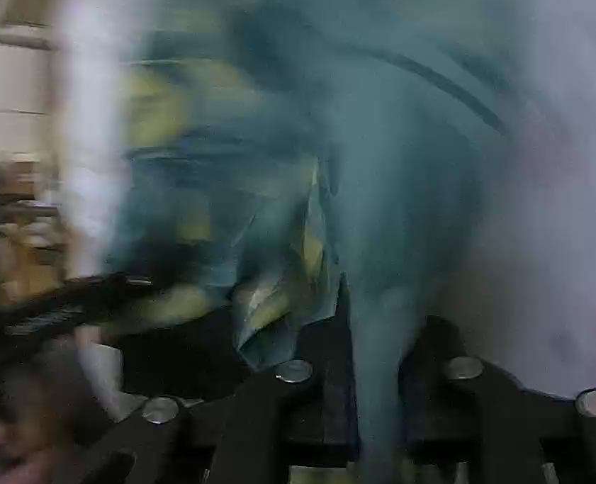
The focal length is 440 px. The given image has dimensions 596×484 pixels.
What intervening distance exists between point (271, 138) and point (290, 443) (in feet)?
0.40

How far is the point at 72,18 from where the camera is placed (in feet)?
1.38

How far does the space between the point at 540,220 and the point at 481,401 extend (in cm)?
8.2

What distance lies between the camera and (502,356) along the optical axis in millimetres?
140

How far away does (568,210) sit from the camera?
11.9cm

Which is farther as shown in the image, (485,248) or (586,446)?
(485,248)

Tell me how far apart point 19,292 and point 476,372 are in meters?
1.71

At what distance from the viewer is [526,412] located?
6.4cm

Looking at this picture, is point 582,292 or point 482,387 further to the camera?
point 582,292

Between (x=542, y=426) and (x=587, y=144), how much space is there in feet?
0.31

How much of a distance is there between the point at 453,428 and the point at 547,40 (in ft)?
0.39

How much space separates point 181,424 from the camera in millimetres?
72

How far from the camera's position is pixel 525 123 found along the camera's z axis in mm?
125

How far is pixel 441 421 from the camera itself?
2.82 inches

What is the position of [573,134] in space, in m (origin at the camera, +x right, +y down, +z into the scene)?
(0.086, -0.032, 0.114)

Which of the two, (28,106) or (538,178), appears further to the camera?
(28,106)

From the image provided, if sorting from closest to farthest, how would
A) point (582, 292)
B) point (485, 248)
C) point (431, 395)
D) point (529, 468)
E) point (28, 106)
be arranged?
point (529, 468) < point (431, 395) < point (582, 292) < point (485, 248) < point (28, 106)

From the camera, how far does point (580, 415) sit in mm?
60

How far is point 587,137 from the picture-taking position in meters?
0.11

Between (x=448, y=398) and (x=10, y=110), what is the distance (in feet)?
9.01

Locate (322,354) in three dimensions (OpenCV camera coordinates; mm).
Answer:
(4, 23, 88)

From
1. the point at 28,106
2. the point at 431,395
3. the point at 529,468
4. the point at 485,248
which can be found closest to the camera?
the point at 529,468

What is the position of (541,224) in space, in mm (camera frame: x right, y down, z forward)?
(78, -4, 126)
